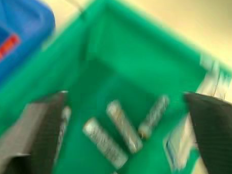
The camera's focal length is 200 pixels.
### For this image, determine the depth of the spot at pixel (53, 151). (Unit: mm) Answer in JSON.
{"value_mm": 75}

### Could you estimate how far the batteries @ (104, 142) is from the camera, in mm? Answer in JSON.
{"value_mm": 195}

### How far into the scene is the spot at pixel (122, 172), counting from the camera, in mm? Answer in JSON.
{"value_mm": 194}

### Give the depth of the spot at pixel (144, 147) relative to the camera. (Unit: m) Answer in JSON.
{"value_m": 0.204}

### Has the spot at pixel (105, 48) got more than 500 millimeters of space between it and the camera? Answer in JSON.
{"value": false}

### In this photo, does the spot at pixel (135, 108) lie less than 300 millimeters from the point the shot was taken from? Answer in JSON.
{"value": true}

